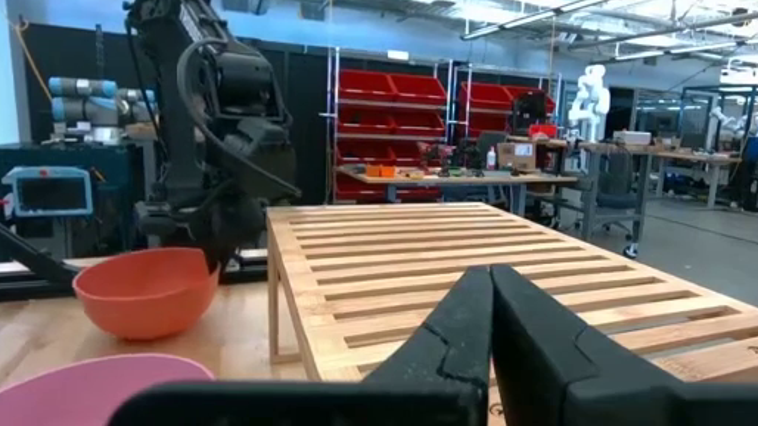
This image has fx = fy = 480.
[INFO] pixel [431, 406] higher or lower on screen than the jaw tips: lower
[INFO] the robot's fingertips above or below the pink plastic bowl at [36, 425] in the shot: above
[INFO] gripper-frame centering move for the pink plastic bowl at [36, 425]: left by 12 inches, down by 8 inches
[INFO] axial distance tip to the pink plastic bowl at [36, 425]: 6 inches
